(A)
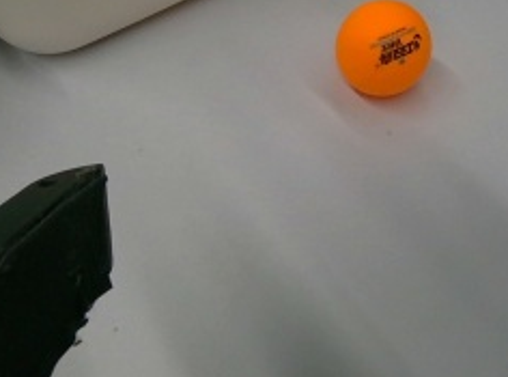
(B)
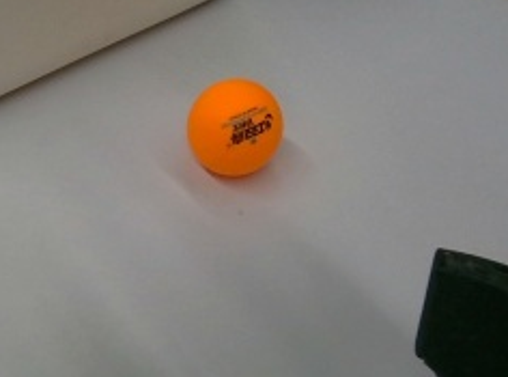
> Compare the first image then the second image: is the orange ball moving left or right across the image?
left
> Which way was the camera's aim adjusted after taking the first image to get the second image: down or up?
up
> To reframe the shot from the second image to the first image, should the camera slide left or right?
left
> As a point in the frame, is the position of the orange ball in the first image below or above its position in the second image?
above
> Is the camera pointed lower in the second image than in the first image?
no
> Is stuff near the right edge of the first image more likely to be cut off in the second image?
no
